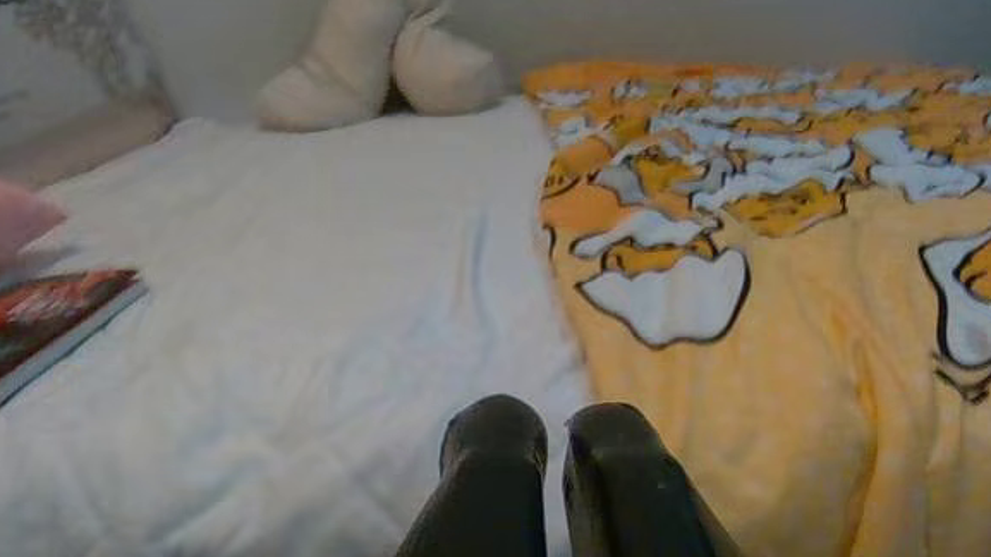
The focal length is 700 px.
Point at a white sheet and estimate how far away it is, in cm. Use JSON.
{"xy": [215, 475], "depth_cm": 43.3}
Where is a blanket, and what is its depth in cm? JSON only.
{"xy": [796, 253], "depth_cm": 53.4}
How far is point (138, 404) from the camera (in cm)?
48.2
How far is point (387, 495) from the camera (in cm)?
41.8
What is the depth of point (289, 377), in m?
0.491
